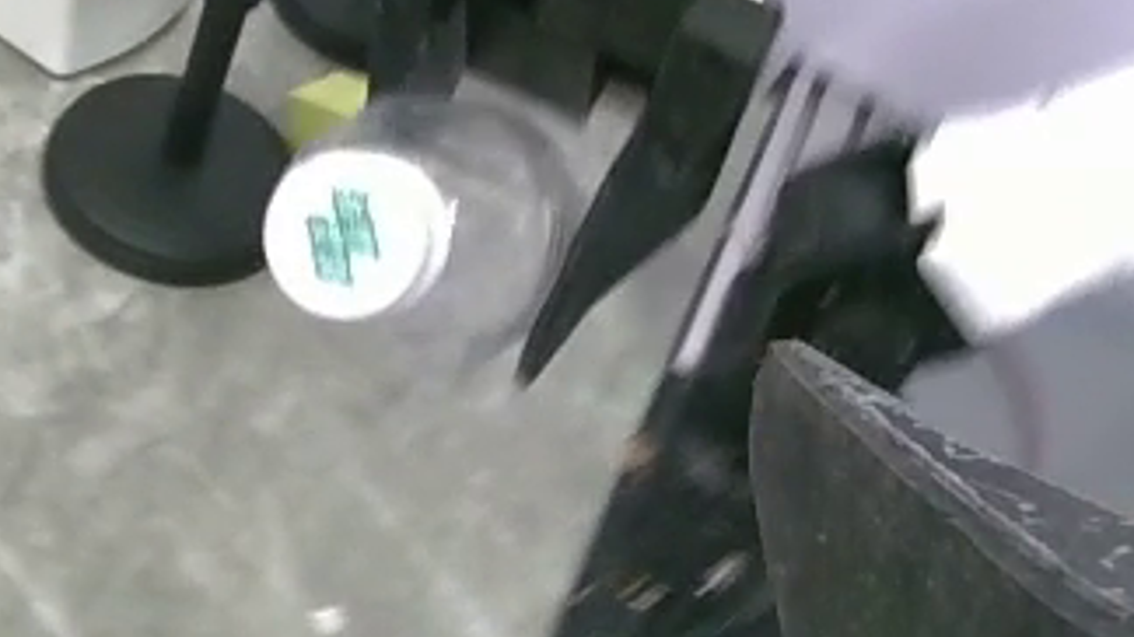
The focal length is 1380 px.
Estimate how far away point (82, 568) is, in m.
0.458
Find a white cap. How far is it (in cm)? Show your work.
Pixel: (355, 222)
Endpoints: (269, 221), (445, 250)
Size in pixels = sqrt((445 - 269)**2 + (250 - 221)**2) = 178 px
Real size ~ 3.1 cm
Distance = focal length * real size / size in pixels = 1380 * 3.1 / 178 = 24.0 cm
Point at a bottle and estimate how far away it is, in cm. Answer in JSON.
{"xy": [425, 215], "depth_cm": 24.1}
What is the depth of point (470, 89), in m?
0.418
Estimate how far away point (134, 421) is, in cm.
50.2
